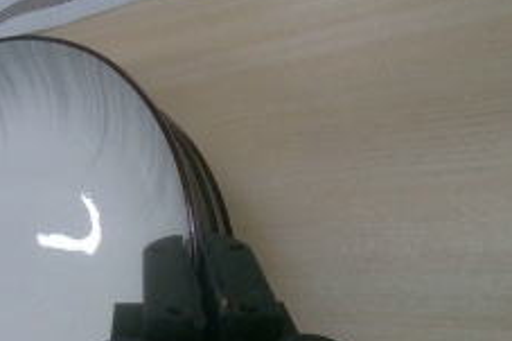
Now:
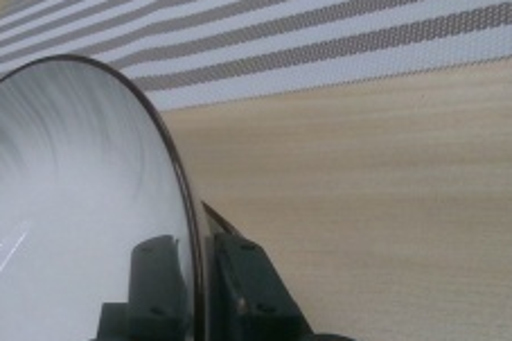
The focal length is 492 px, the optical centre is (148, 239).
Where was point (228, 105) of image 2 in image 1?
[122, 9]
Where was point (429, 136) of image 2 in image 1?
[304, 7]
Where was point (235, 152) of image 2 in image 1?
[135, 51]
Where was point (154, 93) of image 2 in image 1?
[48, 10]
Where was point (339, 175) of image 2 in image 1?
[232, 54]
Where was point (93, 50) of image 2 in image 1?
out of view
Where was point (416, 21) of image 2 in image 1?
out of view
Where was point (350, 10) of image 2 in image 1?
out of view
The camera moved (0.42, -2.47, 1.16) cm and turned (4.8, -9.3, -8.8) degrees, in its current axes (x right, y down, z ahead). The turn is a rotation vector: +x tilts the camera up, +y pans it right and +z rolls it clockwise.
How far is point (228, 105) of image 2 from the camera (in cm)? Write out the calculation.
In image 1: (122, 9)
Lens distortion: small
Without the rotation = (122, 9) rotated by (-4.8, 9.3, 8.8) degrees = (233, 60)
Disparity in y = 60 − 105 = -45 px
Pixels from centre = 60 − 239 = -179 px
Depth = (focal length × move down − pixels from centre × move ahead) / disparity = (492 × (-2.47) − (-179) × 1.16) / (-45) = (-1215.24 − (-207.64)) / (-45) = -1007.6 / (-45) = 22.4 cm
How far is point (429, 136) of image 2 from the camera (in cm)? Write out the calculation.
In image 1: (304, 7)
Lens distortion: small
Without the rotation = (304, 7) rotated by (-4.8, 9.3, 8.8) degrees = (423, 74)
Disparity in y = 74 − 136 = -62 px
Pixels from centre = 74 − 239 = -165 px
Depth = (focal length × move down − pixels from centre × move ahead) / disparity = (492 × (-2.47) − (-165) × 1.16) / (-62) = (-1215.24 − (-191.4)) / (-62) = -1023.84 / (-62) = 16.5 cm
